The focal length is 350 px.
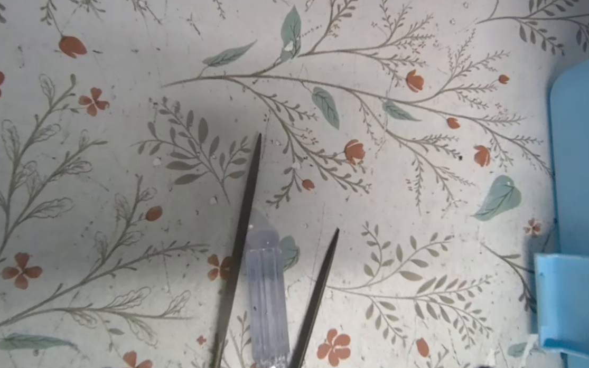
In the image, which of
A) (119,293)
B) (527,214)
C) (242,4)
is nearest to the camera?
(119,293)

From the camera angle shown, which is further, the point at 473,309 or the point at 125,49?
the point at 473,309

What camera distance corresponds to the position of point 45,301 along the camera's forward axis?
0.505 ft

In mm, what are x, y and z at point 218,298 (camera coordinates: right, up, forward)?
(-36, -51, 168)

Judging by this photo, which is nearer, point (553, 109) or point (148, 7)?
point (148, 7)

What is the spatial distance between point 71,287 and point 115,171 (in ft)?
0.17

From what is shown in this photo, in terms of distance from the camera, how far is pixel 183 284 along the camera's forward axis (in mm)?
166

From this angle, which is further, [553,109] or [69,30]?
[553,109]

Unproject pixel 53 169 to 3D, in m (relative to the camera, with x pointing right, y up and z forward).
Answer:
(-0.108, 0.006, 0.160)

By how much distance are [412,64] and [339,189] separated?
0.264 feet

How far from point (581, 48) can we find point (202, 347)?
0.28m

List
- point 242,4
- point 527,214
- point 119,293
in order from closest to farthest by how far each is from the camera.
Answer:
point 119,293 → point 242,4 → point 527,214

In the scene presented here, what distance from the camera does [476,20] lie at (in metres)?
0.21

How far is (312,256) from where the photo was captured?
180mm

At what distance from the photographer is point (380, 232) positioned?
0.617 ft

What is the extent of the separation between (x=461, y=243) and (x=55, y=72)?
0.721ft

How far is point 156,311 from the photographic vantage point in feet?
0.53

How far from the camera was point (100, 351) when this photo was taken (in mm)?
156

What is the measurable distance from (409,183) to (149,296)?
0.463ft

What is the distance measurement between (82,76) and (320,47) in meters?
0.12

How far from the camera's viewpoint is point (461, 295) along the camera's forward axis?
19.3 centimetres

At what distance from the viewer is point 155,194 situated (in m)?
0.17

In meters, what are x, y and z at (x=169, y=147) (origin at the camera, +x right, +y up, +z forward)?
(-0.060, 0.016, 0.171)
